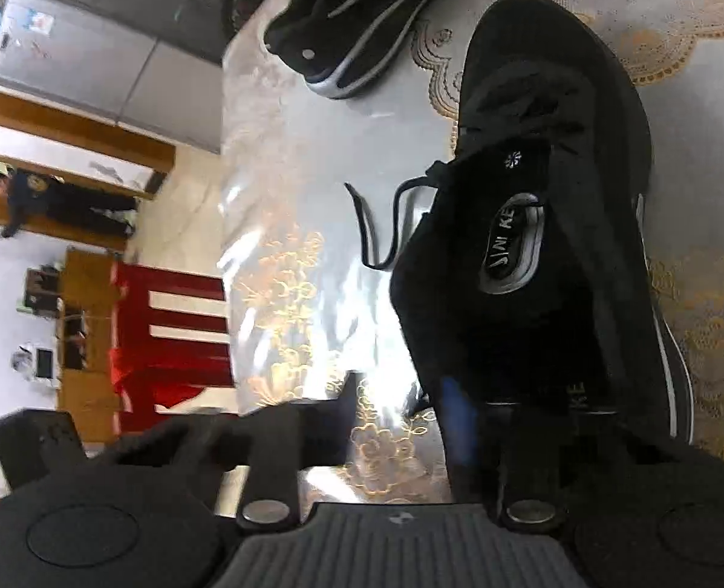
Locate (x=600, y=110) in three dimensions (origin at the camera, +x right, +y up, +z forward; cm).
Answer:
(9.3, 7.2, 14.9)

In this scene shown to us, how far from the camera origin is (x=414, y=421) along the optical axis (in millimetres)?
282

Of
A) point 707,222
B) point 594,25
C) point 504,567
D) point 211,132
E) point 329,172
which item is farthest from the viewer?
point 211,132

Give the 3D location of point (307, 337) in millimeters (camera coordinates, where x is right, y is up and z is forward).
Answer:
(-45, -36, 374)

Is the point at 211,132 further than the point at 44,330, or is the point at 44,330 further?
the point at 44,330

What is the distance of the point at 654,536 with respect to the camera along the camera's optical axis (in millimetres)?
44

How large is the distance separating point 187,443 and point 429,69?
0.319 m

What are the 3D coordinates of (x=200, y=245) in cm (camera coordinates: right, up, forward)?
(-87.3, 24.9, 232.1)

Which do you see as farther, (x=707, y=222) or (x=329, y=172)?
(x=329, y=172)

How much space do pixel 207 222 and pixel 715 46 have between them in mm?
2379

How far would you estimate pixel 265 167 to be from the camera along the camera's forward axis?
0.469 metres

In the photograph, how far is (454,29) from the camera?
29.8 cm

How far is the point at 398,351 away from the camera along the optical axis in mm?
300

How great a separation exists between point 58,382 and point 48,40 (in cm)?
253.2

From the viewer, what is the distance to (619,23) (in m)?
0.202

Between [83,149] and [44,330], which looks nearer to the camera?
[83,149]

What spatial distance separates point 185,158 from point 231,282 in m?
2.654

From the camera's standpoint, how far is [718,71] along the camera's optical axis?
6.27 inches

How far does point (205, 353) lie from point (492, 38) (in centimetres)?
83.6

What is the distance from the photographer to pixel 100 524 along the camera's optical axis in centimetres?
4.9

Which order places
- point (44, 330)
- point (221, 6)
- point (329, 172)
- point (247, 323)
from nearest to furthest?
point (329, 172) < point (247, 323) < point (221, 6) < point (44, 330)

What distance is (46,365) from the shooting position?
2930 millimetres

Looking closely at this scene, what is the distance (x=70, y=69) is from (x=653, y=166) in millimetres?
2122
